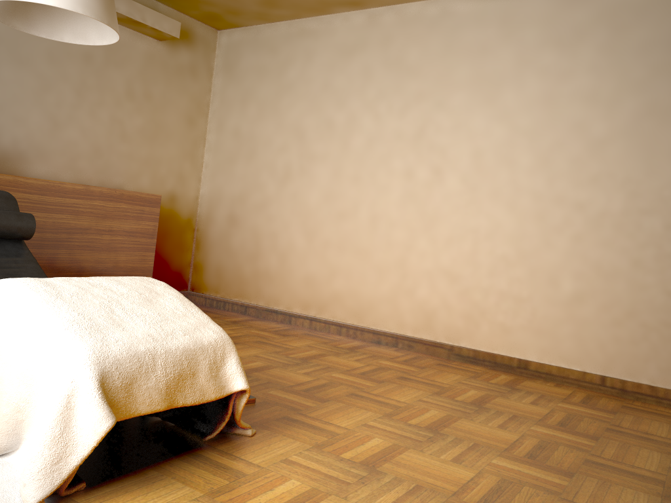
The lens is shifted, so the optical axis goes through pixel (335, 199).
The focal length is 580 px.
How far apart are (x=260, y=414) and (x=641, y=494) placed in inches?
54.3

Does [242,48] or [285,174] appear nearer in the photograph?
[285,174]

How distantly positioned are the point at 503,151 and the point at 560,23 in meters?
0.86

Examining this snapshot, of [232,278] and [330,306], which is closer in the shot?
[330,306]

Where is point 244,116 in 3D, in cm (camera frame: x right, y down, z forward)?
(-79, -72, 502)

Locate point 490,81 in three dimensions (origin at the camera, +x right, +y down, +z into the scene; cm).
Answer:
(103, -78, 384)

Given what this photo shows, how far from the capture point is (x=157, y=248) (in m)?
4.85

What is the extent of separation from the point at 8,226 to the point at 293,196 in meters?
2.31

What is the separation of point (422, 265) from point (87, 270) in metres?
2.25

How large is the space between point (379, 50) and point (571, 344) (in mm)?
2413

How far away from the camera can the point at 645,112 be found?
3.31 m

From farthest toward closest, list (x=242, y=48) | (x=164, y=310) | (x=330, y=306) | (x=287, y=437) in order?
(x=242, y=48) → (x=330, y=306) → (x=287, y=437) → (x=164, y=310)

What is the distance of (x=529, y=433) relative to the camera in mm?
2433

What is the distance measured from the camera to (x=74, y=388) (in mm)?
1523

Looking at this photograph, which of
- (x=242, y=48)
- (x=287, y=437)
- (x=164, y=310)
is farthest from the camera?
(x=242, y=48)

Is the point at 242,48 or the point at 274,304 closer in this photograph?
the point at 274,304

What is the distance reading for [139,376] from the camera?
5.43 feet

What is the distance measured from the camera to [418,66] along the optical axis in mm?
4140

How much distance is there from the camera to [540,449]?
88.4 inches

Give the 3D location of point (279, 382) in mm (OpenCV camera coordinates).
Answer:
(-273, 894, 2820)

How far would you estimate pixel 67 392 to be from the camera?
1516 millimetres

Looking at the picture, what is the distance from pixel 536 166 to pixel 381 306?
1.44 meters

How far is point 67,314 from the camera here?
1698mm
